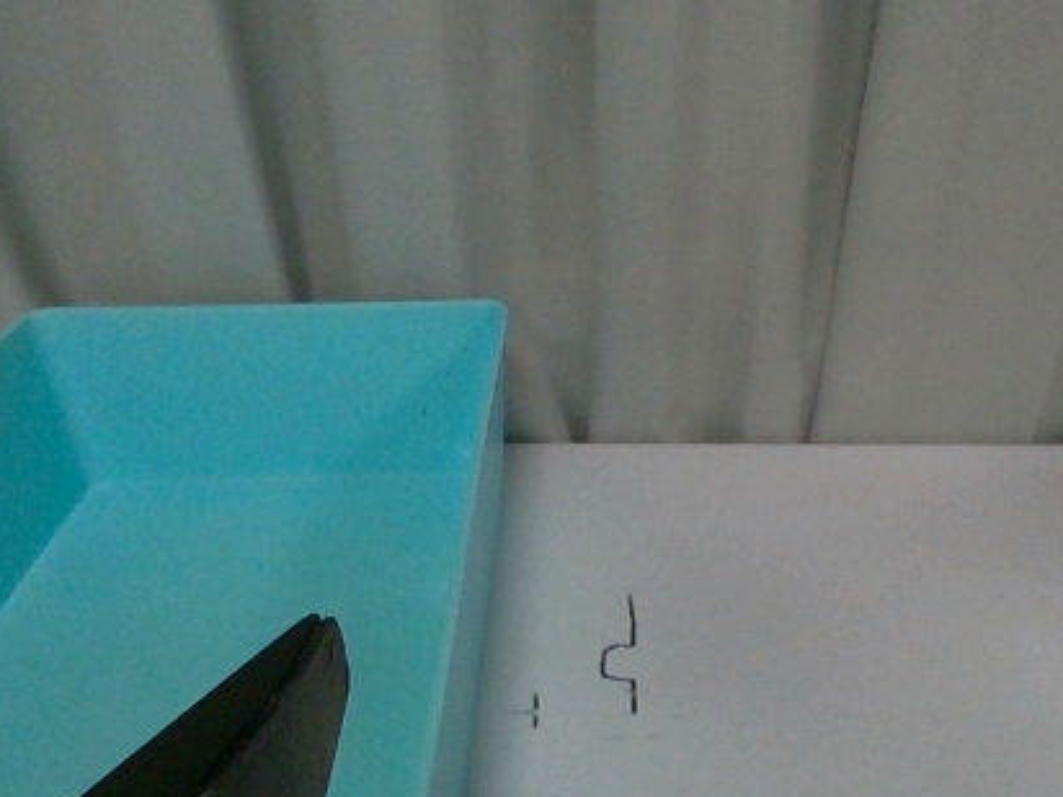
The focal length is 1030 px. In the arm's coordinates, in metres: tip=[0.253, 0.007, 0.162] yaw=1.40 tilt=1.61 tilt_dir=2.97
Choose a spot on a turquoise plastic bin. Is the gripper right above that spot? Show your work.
Turquoise plastic bin: pixel (408, 550)
Spot straight below the gripper: below the picture
Offset right in the picture ≈ -0.120 m
Offset up in the picture ≈ 0.330 m
Picture right, in the arm's axes = (cos(yaw), sin(yaw)) = (cos(1.40), sin(1.40)) = (0.170, 0.985)
Picture up, in the arm's axes = (-sin(yaw), cos(yaw)) = (-0.985, 0.170)
Move = offset right × picture right + offset up × picture up = -0.120 × (0.170, 0.985) + 0.330 × (-0.985, 0.170) = (-0.345, -0.062) m
New position = tip + move = (0.253, 0.007) + (-0.345, -0.062) = (-0.092, -0.055) m
Distance to move = √((-0.345)² + (-0.062)²) = 0.351 m
Lined up (within 0.02 m)? 0.351 ≥ 0.02, so no
